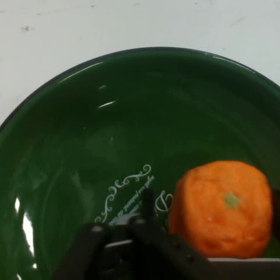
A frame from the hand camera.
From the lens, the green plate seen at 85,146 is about 249 millimetres away.
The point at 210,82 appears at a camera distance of 245 millimetres.
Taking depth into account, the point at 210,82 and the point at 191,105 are 21 millimetres apart.
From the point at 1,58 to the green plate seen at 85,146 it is 116 millimetres.
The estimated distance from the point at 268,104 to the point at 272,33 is 86 millimetres.
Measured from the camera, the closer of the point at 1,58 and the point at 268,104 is the point at 268,104.
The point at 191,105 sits 252 millimetres from the camera.
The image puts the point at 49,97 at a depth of 239 millimetres.
